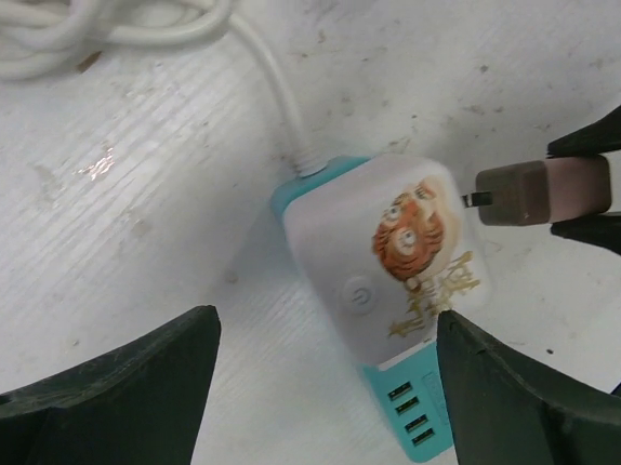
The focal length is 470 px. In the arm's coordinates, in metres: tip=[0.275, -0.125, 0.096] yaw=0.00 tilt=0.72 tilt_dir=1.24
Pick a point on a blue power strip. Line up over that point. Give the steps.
Blue power strip: at (407, 388)
Spot straight below the gripper: (325, 316)
Error right in the picture ≈ 0.056 m
Error up in the picture ≈ -0.062 m
Picture right, in the arm's axes = (cos(yaw), sin(yaw)) = (cos(0.00), sin(0.00)) = (1.000, 0.000)
Picture up, in the arm's axes = (-sin(yaw), cos(yaw)) = (0.000, 1.000)
Move = error right × picture right + error up × picture up = 0.056 × (1.000, 0.000) + (-0.062) × (0.000, 1.000) = (0.056, -0.062) m
Goal = tip + move = (0.275, -0.125) + (0.056, -0.062) = (0.331, -0.187) m
Length of the move = √(0.056² + (-0.062)²) = 0.084 m
Lined up before moving (within 0.02 m)? 0.084 ≥ 0.02, so no
